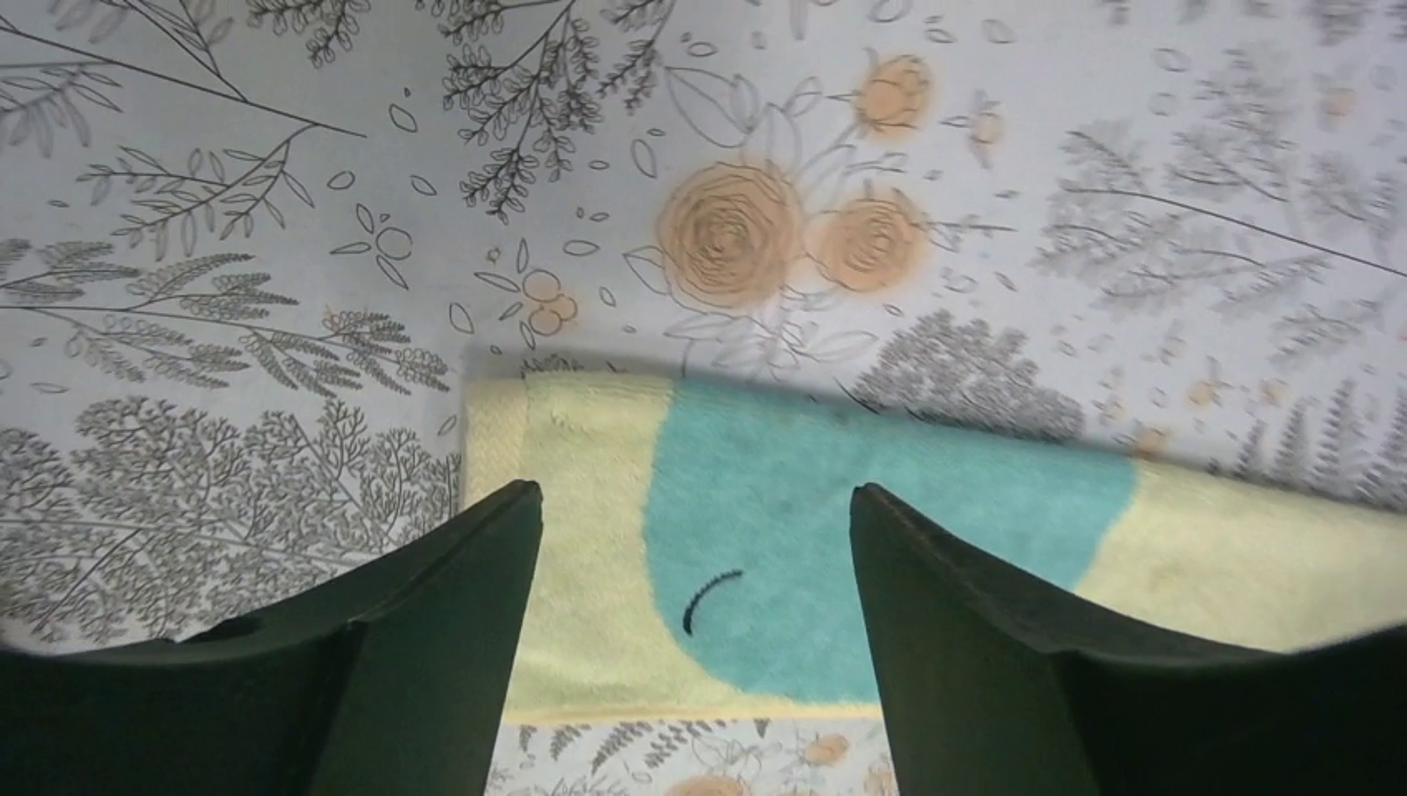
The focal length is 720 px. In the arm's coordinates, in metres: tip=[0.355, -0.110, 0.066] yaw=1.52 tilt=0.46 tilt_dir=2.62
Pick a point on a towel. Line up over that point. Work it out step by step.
Towel: at (691, 622)
Spot straight below the gripper: (648, 376)
Error right in the image ≈ 0.012 m
Error up in the image ≈ -0.092 m
Image right, in the arm's axes = (cos(yaw), sin(yaw)) = (cos(1.52), sin(1.52)) = (0.051, 0.999)
Image up, in the arm's axes = (-sin(yaw), cos(yaw)) = (-0.999, 0.051)
Move = error right * image right + error up * image up = 0.012 * (0.051, 0.999) + (-0.092) * (-0.999, 0.051) = (0.093, 0.007) m
Target = tip + move = (0.355, -0.110) + (0.093, 0.007) = (0.448, -0.103) m
Distance to move = sqrt(0.093^2 + 0.007^2) = 0.093 m
Lined up already (within 0.02 m)? 0.093 >= 0.02, so no
